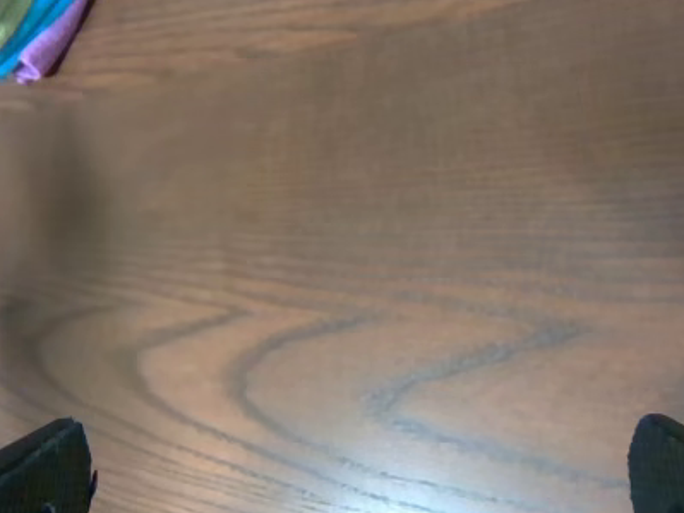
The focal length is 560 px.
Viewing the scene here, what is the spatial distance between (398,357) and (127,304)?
212mm

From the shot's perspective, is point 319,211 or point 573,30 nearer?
point 573,30

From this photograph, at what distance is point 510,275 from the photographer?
0.272 meters

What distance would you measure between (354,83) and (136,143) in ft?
0.627

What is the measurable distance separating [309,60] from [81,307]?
24.9 centimetres

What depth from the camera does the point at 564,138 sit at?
0.274 m

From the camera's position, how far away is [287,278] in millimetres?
336

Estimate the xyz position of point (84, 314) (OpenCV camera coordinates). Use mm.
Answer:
(-192, 44, 418)

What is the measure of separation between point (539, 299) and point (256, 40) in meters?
0.269

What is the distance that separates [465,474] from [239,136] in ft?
0.841

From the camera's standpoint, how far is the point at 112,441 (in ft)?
1.230

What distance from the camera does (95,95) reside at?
47.7 cm

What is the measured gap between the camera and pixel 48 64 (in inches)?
19.97

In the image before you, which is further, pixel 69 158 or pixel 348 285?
pixel 69 158

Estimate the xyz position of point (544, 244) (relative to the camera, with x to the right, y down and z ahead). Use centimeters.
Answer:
(9.8, -0.6, 26.8)

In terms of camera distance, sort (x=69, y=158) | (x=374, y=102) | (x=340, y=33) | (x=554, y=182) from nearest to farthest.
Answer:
(x=554, y=182)
(x=374, y=102)
(x=340, y=33)
(x=69, y=158)

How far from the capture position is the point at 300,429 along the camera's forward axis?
308 millimetres

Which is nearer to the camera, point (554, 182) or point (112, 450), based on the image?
point (554, 182)

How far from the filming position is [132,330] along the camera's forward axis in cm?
39.0

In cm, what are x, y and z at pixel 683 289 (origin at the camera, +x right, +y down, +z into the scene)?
(14.6, 1.4, 23.5)

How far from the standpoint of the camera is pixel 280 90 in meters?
0.374

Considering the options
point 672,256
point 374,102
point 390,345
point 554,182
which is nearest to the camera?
point 672,256

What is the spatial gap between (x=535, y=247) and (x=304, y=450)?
163mm
